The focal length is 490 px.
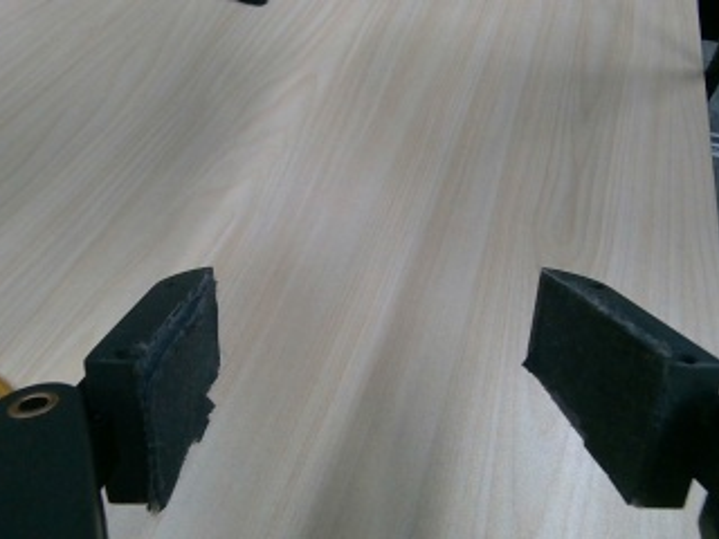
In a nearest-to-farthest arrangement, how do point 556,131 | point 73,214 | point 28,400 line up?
point 28,400, point 73,214, point 556,131

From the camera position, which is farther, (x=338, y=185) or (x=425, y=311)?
(x=338, y=185)

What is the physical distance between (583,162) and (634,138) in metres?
0.04

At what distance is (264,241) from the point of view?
239mm

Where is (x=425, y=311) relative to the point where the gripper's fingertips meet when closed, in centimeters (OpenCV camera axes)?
(2.6, 1.1, 10.4)

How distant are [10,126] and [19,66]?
7.2 centimetres

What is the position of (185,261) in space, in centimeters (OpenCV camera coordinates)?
(-8.4, -0.4, 23.1)

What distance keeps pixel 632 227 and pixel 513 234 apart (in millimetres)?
59

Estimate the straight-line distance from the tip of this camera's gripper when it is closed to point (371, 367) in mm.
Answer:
94

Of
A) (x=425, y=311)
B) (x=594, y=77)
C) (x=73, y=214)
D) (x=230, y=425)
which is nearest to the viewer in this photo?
(x=230, y=425)

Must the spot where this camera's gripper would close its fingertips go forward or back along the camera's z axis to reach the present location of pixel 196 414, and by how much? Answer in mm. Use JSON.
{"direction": "back", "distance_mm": 27}

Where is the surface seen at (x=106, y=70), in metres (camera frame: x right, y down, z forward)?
(-0.174, -0.137, 0.326)

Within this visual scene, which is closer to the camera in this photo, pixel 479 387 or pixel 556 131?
pixel 479 387

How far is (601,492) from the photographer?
6.94 inches

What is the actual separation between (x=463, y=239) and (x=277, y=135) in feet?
0.41

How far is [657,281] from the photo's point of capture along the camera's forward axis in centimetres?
22.8

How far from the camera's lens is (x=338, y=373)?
20.0cm

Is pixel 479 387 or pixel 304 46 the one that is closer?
pixel 479 387

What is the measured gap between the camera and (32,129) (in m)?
0.29

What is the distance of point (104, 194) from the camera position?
0.26 m

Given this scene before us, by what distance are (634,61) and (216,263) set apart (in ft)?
0.98

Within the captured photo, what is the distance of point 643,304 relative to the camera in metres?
0.22

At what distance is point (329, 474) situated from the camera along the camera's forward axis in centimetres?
17.7

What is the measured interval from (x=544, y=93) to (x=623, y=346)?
0.892 ft

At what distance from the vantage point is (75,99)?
306mm

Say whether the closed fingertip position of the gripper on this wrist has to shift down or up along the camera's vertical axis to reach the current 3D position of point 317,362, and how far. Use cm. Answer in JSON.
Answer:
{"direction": "down", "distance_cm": 3.1}

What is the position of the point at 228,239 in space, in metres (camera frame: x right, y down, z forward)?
(-0.065, -0.015, 0.239)
